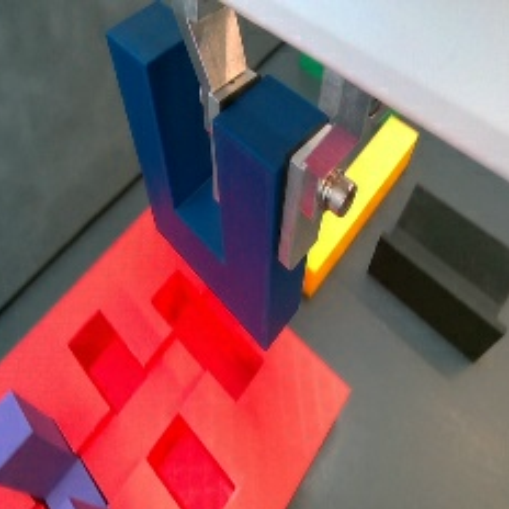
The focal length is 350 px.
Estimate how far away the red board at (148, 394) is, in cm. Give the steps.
Actual span ≈ 22.8 cm
Opposite edges: (51, 314), (284, 507)
Span in pixels = √((284 - 51)² + (507 - 314)²) = 303 px
Distance from the camera = focal length · actual span / span in pixels = 350 · 22.8 / 303 = 26.3 cm
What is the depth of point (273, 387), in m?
0.269
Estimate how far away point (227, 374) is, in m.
0.317
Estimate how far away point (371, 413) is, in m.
0.311
